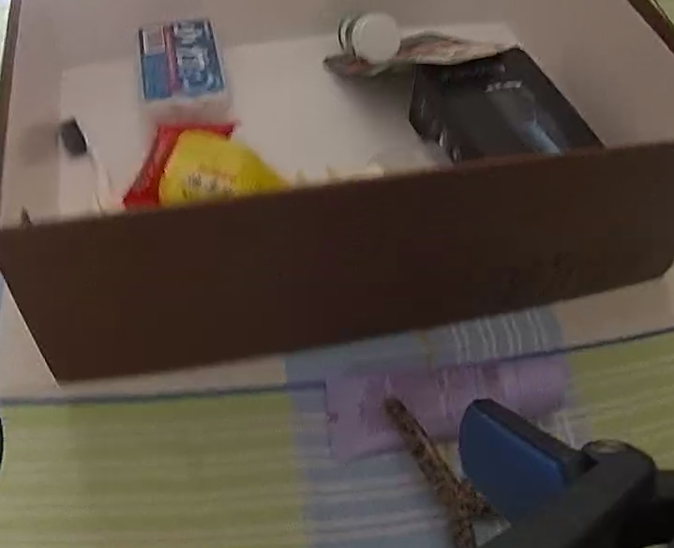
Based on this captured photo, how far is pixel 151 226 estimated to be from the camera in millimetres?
235

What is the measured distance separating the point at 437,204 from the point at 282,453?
133mm

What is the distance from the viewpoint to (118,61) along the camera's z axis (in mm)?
448

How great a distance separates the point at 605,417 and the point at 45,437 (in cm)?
27.5

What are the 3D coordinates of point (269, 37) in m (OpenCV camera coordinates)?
(-0.045, -0.166, 0.469)

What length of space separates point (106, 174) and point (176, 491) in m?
0.190

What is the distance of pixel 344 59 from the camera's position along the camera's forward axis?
0.451 metres

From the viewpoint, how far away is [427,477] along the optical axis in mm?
310

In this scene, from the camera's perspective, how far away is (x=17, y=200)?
26.9cm

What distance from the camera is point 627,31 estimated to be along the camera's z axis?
37.0 cm

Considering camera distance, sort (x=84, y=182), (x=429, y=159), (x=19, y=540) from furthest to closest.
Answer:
1. (x=429, y=159)
2. (x=84, y=182)
3. (x=19, y=540)

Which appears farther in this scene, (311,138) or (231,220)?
(311,138)

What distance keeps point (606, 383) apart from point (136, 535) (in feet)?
0.795

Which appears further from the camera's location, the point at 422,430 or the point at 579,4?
the point at 579,4

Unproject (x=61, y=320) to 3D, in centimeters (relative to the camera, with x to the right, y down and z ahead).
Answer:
(-11.2, 2.0, 27.0)

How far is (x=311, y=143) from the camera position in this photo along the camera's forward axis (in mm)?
419

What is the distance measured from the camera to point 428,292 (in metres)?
0.321

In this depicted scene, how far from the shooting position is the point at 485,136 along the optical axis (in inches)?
14.58

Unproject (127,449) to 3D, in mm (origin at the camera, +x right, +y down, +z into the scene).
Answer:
(-94, 81, 304)

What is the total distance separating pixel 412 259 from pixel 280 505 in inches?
4.78

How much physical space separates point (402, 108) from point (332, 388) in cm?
20.0

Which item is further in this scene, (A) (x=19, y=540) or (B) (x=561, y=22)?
(B) (x=561, y=22)

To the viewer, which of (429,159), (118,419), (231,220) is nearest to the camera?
(231,220)
